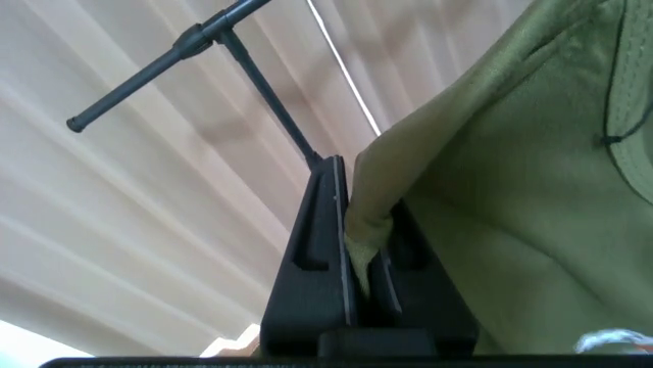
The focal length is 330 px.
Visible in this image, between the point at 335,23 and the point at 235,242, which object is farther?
the point at 235,242

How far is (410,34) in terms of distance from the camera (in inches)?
27.45

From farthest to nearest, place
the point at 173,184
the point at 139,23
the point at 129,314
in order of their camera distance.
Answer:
the point at 129,314 → the point at 173,184 → the point at 139,23

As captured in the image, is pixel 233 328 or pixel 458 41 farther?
pixel 233 328

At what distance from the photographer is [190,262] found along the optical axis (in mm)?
1013

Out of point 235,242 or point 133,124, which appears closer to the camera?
point 133,124

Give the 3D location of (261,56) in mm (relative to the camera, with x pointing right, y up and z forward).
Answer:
(-126, 261, 689)

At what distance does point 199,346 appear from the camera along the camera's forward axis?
1.319 m

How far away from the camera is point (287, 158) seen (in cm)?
83.2

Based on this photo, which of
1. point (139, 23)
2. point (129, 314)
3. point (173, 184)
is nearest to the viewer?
point (139, 23)

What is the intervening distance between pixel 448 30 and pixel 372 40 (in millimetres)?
170

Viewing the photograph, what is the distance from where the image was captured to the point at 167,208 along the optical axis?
878 mm

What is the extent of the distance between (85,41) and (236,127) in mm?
314

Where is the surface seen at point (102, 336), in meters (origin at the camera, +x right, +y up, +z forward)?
(-0.798, -0.562, 1.191)

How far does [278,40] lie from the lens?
665 mm

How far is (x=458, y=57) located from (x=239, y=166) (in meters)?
0.580

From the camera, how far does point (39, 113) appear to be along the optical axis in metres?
0.684

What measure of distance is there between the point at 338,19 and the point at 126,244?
0.822 m

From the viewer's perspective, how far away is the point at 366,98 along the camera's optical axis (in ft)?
2.535

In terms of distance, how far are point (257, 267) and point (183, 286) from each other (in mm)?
254

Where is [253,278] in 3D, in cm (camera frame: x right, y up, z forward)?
(-22.9, -32.0, 110.5)

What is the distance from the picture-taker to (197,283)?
3.548 feet

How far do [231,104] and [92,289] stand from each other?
79.2 centimetres
